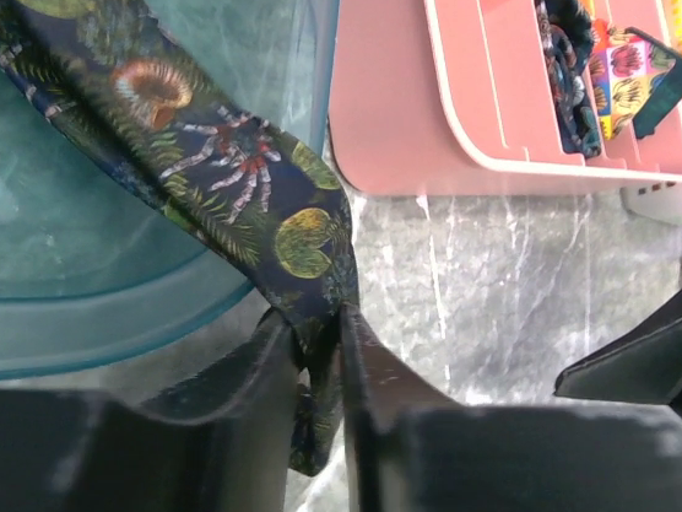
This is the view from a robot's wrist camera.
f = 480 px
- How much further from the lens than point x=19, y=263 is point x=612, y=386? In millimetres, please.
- It's 72 mm deeper.
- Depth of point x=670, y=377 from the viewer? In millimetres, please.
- Point x=670, y=377 sits about 238 mm away.
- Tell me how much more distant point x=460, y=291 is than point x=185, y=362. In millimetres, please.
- I'd say 114 mm.
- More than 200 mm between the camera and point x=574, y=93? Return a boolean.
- True
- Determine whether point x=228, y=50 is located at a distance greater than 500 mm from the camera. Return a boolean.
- False
